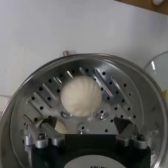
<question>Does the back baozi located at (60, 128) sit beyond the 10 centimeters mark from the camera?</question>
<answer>Yep</answer>
